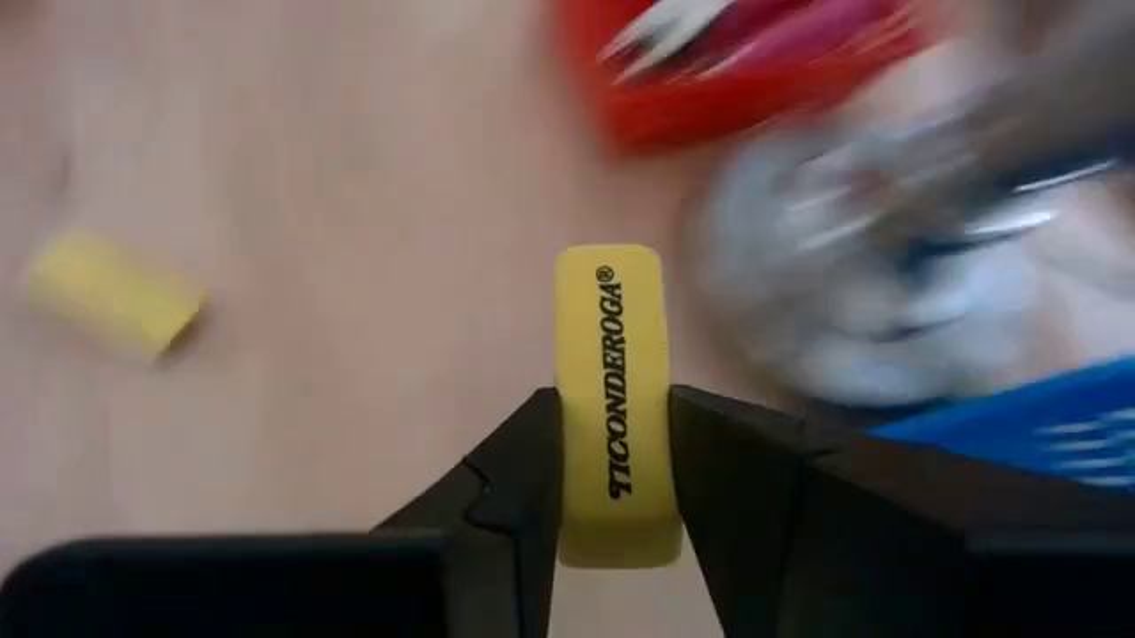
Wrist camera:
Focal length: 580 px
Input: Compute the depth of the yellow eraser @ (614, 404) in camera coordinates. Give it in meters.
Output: Roughly 0.099 meters.
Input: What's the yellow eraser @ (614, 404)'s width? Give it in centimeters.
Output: 1.8 centimeters, roughly.
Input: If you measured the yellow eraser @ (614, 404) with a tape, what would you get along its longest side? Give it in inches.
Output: My estimate is 2.3 inches.
